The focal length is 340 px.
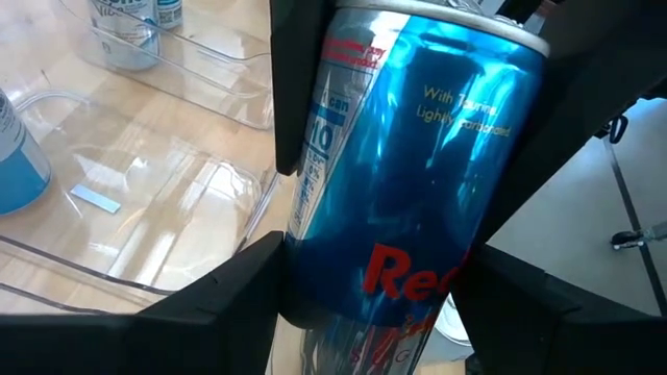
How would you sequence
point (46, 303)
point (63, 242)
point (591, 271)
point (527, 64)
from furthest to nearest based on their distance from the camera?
point (591, 271) > point (63, 242) > point (46, 303) > point (527, 64)

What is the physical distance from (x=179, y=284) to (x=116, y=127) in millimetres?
167

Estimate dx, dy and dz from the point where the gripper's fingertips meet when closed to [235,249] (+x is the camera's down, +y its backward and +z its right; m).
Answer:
(0.032, -0.185, -0.099)

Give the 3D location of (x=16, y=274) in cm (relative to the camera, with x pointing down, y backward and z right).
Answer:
(5.9, -23.6, -22.6)

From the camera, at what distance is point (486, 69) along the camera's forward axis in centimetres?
6.2

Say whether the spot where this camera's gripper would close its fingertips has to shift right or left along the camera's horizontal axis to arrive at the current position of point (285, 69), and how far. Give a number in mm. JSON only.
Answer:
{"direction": "left", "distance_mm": 22}

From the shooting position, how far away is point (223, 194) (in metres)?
0.318

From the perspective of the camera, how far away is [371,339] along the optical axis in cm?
8.1

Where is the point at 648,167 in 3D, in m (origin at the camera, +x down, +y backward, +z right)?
(-0.164, -2.284, 2.136)

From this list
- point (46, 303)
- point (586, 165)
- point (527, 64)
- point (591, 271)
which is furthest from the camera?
point (586, 165)

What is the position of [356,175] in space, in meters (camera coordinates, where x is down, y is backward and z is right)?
(-0.003, -0.072, 0.004)

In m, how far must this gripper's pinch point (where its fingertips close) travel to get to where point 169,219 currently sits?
0.237

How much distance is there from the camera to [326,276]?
0.263 feet

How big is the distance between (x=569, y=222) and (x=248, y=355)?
2186mm

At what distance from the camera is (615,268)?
1.752 metres

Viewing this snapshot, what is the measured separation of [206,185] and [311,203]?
10.39 inches

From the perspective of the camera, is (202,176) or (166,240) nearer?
(166,240)

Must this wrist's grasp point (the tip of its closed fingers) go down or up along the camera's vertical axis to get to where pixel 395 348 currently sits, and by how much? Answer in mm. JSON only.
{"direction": "down", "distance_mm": 19}

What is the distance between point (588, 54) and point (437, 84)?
0.033 m

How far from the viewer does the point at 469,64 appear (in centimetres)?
6.1

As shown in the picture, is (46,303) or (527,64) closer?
(527,64)

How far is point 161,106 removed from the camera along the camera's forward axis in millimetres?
346

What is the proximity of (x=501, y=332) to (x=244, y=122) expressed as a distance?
1.122 ft

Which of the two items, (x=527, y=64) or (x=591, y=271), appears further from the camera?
(x=591, y=271)

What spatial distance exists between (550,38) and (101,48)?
0.395m

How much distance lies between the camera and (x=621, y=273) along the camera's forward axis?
1.749 metres

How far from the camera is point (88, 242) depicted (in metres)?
0.261
